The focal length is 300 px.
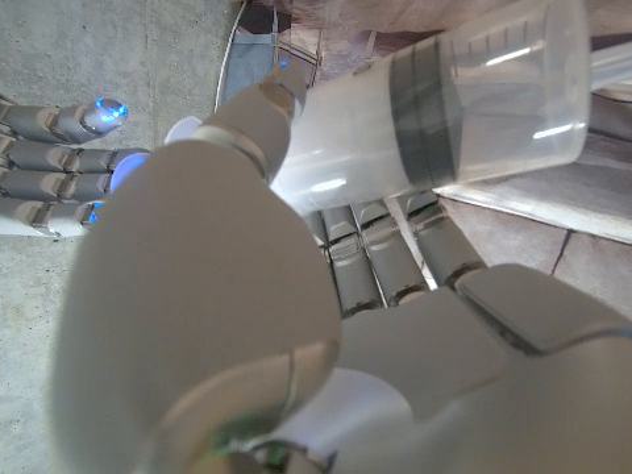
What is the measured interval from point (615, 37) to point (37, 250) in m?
1.117

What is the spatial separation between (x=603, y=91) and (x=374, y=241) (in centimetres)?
46.3

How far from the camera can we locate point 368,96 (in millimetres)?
111

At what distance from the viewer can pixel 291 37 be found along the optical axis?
74.0 cm

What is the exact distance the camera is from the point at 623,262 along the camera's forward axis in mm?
351

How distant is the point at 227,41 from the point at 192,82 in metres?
0.146

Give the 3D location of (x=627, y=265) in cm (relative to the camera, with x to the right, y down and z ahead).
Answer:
(40.6, 3.4, 34.9)

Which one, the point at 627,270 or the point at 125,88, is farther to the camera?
the point at 125,88

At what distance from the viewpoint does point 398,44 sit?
0.521 metres

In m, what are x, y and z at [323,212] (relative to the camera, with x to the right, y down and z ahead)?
(0.004, -0.010, 0.137)

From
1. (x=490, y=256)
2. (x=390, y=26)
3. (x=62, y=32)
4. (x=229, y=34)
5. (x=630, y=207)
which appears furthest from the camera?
(x=229, y=34)

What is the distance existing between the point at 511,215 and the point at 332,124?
422 millimetres

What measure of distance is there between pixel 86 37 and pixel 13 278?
51.0 centimetres

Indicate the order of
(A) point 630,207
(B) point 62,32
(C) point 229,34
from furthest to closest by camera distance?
(C) point 229,34
(B) point 62,32
(A) point 630,207

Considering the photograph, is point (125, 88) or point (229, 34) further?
point (229, 34)

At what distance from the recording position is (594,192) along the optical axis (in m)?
0.359

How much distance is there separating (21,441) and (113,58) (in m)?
0.914

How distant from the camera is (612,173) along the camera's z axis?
35.2 centimetres

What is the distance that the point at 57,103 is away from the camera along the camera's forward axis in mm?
678

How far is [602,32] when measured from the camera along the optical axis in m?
0.357

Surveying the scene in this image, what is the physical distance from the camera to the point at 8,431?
31.33 inches

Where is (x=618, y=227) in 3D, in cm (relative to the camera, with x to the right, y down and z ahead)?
(39.1, -1.2, 34.8)

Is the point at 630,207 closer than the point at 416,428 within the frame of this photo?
No
